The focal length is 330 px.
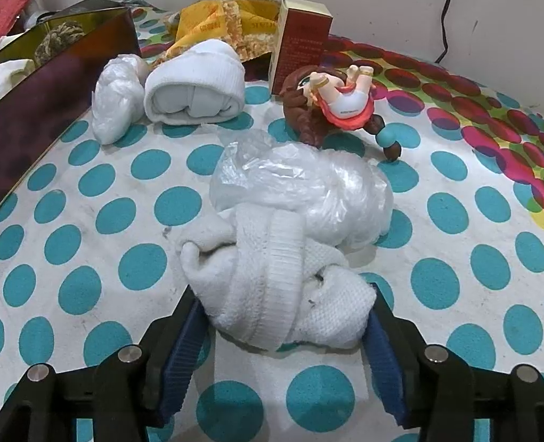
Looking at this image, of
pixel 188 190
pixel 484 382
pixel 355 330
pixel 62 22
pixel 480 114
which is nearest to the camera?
pixel 484 382

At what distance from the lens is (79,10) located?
349mm

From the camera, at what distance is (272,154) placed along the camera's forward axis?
0.128 metres

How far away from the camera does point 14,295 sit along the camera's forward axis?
12.9 centimetres

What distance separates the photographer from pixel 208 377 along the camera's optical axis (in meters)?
0.111

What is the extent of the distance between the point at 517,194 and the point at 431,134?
0.221 feet

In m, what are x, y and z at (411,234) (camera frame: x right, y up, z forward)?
(0.065, -0.007, 0.145)

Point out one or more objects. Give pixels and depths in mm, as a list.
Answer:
- crumpled plastic bag [311,187]: 118 mm
- red box [301,43]: 175 mm
- doll [338,101]: 144 mm
- knotted white sock [279,288]: 96 mm

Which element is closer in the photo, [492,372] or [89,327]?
[492,372]

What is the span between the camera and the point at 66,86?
192 millimetres

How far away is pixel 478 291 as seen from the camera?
0.124m

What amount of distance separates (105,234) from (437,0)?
29.9cm

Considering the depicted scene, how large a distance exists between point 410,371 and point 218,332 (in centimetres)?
7.6

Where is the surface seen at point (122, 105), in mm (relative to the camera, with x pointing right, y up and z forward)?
(-92, 69, 177)

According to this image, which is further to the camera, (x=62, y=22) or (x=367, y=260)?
(x=62, y=22)

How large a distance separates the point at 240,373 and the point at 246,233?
53 mm

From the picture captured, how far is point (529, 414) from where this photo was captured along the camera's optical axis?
0.046m

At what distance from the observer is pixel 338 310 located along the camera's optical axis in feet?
0.324
